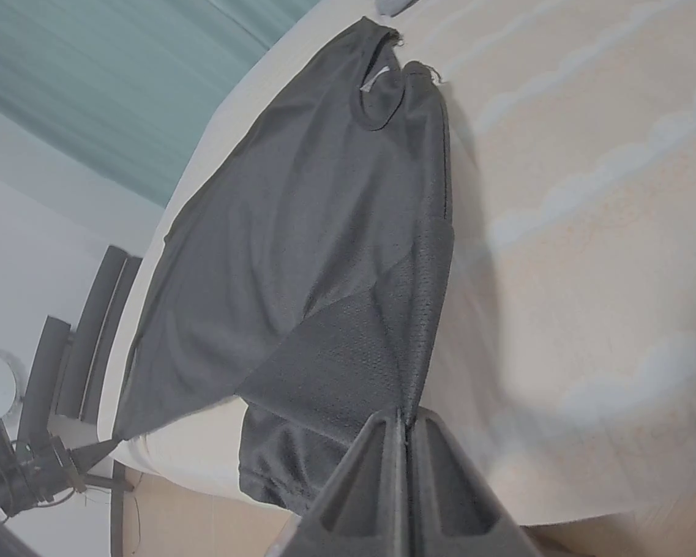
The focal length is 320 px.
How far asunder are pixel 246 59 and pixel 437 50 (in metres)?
1.658

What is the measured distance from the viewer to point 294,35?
0.868 meters

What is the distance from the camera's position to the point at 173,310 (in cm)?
41.9

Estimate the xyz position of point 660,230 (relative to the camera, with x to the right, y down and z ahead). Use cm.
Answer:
(11.0, -1.5, 7.8)

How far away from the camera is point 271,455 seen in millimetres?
161

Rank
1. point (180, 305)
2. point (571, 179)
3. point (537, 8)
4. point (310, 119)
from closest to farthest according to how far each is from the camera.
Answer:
point (571, 179) → point (537, 8) → point (310, 119) → point (180, 305)

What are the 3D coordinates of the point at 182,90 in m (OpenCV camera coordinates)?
(-1.009, -1.063, 1.600)

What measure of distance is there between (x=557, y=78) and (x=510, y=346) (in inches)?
5.89

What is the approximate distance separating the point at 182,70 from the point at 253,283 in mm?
1892

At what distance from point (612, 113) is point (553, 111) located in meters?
0.032

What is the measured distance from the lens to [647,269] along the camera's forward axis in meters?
0.079

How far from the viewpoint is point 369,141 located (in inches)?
8.60

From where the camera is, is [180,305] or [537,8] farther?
[180,305]

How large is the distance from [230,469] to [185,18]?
1.915m

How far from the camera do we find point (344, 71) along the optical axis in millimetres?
319

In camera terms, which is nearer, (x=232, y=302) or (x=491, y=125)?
(x=491, y=125)

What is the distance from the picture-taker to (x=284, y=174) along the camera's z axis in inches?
12.06

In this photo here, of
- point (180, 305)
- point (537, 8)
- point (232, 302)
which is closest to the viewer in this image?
point (537, 8)

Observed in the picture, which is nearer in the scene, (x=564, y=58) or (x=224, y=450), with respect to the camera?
(x=564, y=58)

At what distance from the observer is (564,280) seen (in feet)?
0.333

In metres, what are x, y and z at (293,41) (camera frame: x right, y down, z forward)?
(-0.186, -0.696, 0.800)

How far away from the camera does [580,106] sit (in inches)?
4.59

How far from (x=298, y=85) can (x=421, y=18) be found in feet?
0.639
